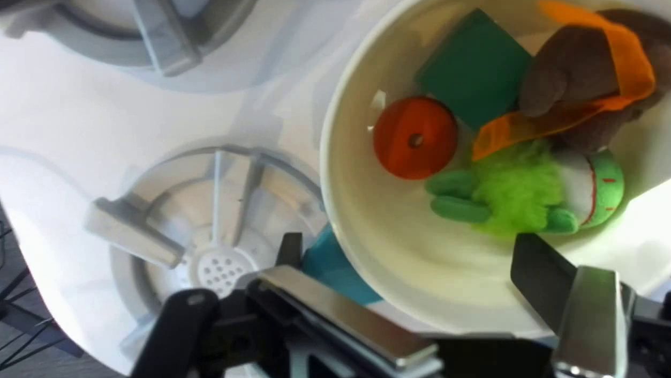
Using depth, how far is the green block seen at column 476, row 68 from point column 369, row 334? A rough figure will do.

11 centimetres.

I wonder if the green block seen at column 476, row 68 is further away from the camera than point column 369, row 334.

Yes.

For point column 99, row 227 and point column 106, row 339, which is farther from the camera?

Point column 106, row 339.

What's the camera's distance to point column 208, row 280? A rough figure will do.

20 centimetres.

